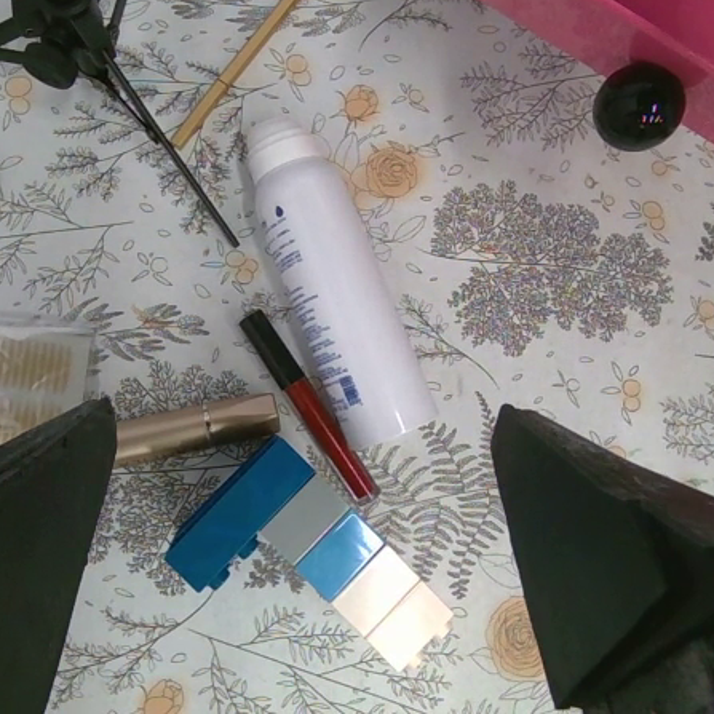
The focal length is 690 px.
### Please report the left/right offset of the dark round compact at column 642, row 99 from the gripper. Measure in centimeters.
Maybe 11.8 centimeters to the right.

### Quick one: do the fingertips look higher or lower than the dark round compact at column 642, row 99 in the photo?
In the photo, the fingertips appear lower than the dark round compact at column 642, row 99.

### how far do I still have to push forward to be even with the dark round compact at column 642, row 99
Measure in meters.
About 0.135 meters.

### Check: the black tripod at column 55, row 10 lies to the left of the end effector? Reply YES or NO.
YES.

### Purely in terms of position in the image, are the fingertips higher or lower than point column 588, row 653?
In the image, the fingertips appear higher than point column 588, row 653.

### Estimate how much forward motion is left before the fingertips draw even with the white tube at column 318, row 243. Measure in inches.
5.6 inches ahead.

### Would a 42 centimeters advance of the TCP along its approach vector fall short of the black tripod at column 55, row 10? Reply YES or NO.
NO.

